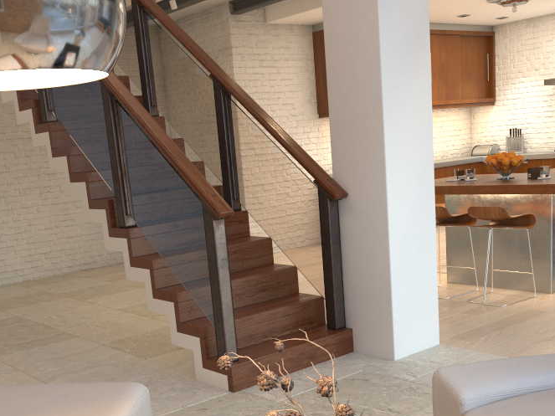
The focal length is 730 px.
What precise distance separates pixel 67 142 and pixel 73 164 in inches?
12.3

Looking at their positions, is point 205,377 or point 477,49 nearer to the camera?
point 205,377

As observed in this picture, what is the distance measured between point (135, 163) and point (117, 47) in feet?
12.3

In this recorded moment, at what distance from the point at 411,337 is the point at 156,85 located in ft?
9.68

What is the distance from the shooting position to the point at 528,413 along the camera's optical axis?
2393 millimetres

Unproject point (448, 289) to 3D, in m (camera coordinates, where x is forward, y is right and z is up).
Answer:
(6.45, 1.50, -0.72)

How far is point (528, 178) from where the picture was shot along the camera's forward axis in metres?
6.14

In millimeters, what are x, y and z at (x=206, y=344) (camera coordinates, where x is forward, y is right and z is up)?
(4286, -425, -813)

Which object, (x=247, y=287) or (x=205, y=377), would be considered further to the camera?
(x=247, y=287)

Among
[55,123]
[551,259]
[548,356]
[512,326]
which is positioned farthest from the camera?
[551,259]

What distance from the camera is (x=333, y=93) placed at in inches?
183

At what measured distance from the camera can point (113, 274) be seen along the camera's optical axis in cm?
887

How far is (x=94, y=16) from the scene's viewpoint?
95cm

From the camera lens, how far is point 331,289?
4708 mm

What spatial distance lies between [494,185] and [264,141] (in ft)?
6.30

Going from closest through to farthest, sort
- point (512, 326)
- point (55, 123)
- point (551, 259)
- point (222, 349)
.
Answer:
point (222, 349) → point (512, 326) → point (55, 123) → point (551, 259)

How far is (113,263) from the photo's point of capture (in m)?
9.67

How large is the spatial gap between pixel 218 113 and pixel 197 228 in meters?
1.39

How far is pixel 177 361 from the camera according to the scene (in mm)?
4852

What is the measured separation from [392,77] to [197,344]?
6.36 feet

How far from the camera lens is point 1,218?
871cm

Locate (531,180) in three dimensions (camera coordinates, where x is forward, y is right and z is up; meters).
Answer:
(5.94, 2.01, 0.20)

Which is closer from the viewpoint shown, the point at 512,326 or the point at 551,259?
the point at 512,326
